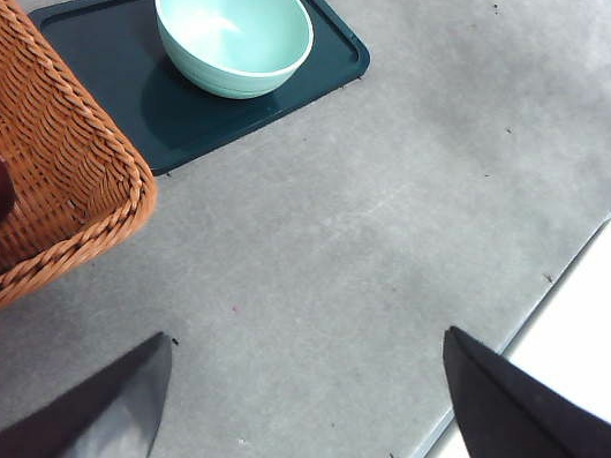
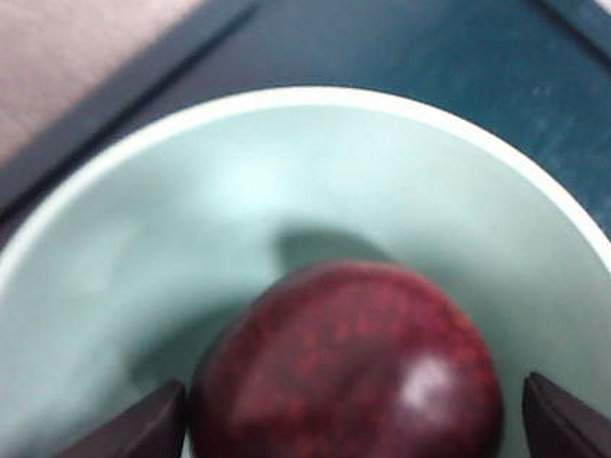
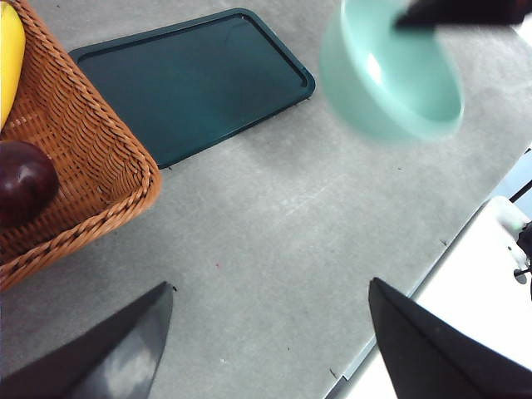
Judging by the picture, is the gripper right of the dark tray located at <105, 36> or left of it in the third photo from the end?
right
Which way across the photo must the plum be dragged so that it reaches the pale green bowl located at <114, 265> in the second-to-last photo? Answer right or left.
left
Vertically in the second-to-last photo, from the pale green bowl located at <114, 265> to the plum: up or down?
down
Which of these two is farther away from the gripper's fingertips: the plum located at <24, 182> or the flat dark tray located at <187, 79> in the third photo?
flat dark tray
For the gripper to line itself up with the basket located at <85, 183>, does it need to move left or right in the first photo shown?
left
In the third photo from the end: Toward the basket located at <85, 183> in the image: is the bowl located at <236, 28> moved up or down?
down
